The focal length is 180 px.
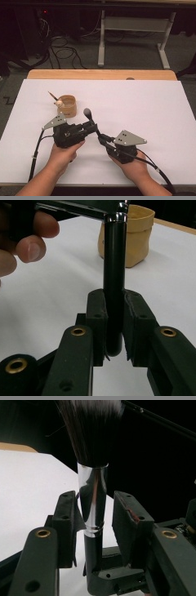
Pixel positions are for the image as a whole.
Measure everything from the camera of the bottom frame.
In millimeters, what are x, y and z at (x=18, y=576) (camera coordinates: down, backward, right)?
(23, -48, -23)

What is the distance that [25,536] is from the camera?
235 millimetres

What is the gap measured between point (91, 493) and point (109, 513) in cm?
35.5

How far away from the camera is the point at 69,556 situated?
0.078 m

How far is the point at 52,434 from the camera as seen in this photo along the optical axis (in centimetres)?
147.5

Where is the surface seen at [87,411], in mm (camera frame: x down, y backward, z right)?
(-29, -60, -4)

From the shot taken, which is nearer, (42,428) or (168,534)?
(168,534)

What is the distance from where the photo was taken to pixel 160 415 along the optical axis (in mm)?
1035

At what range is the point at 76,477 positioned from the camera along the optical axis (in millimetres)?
543

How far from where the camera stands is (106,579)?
0.405 ft

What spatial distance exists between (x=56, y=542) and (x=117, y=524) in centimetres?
4.0

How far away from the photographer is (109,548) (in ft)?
0.498

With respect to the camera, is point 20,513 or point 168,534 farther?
point 20,513

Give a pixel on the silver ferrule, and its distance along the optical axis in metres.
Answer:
(92,494), 0.090 metres

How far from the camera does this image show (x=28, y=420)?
1.321 metres

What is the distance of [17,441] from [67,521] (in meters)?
1.507

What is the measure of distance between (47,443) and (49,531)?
1.578 meters

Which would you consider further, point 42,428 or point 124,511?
point 42,428
